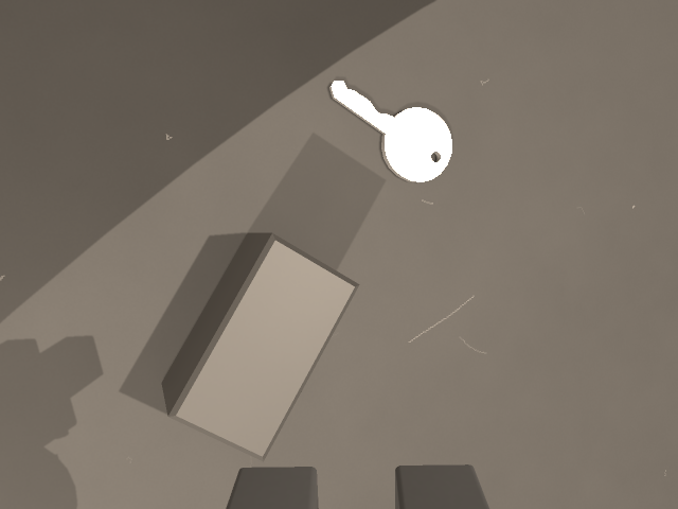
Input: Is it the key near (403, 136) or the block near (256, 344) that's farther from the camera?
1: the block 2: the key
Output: 2: the key
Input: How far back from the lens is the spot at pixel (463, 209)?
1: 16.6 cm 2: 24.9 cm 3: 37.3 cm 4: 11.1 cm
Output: 2: 24.9 cm
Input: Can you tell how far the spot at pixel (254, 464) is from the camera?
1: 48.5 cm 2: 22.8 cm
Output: 2: 22.8 cm
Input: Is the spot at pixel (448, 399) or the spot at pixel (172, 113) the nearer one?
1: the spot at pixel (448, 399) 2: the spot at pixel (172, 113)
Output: 2: the spot at pixel (172, 113)
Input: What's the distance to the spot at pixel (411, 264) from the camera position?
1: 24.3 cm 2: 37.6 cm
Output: 1: 24.3 cm
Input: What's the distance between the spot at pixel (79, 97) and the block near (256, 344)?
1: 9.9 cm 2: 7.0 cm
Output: 1: 9.9 cm
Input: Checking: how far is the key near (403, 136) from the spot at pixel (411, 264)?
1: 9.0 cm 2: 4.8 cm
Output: 2: 4.8 cm
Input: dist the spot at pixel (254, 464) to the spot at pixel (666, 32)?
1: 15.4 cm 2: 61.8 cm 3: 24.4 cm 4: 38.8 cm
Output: 3: 24.4 cm
